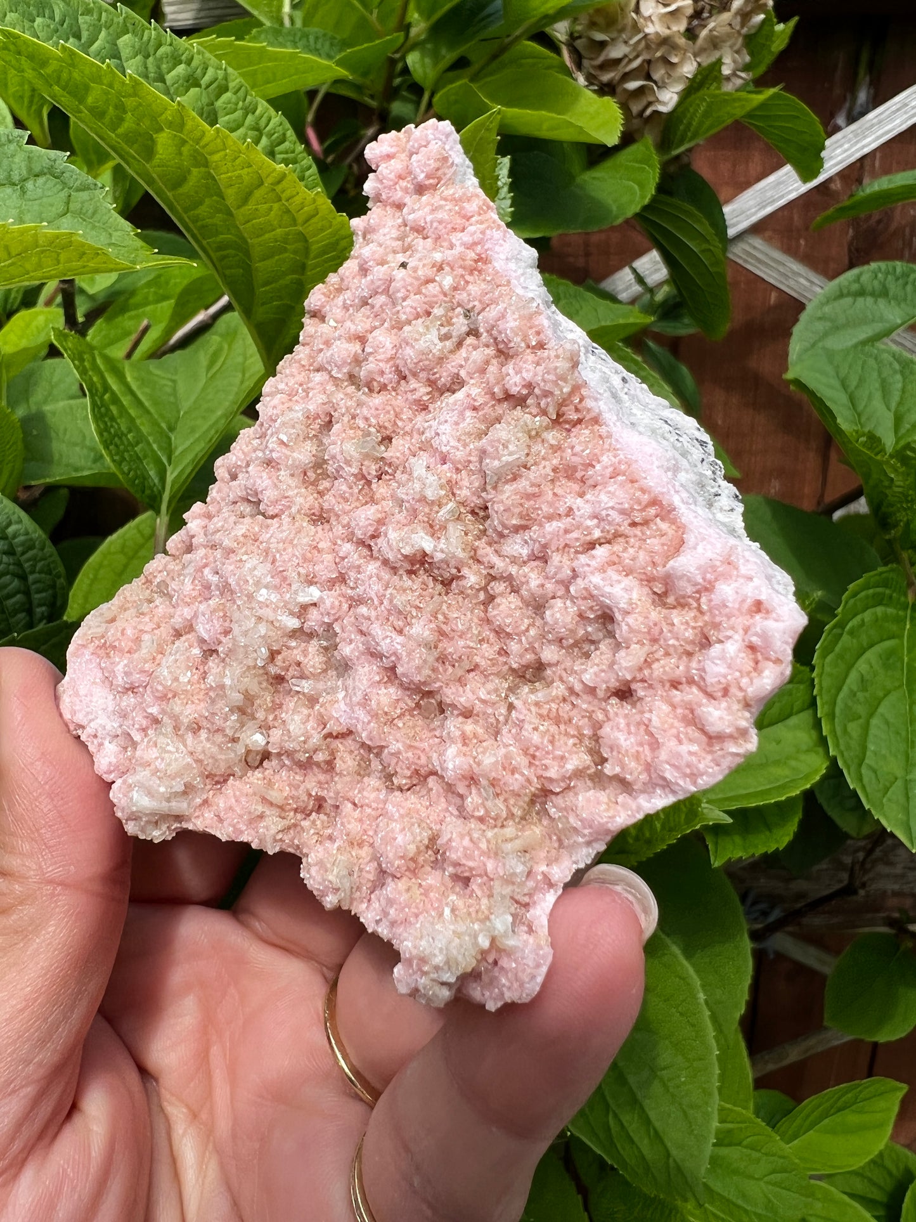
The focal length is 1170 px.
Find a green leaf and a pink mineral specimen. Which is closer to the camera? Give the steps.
Green leaf: at (660, 1084), depth ≈ 16.5 cm
Pink mineral specimen: at (438, 604), depth ≈ 13.9 cm
Comparison: 13.9 < 16.5
Answer: pink mineral specimen
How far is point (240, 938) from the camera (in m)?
0.177
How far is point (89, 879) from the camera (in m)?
0.146
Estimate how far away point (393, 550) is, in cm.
13.8
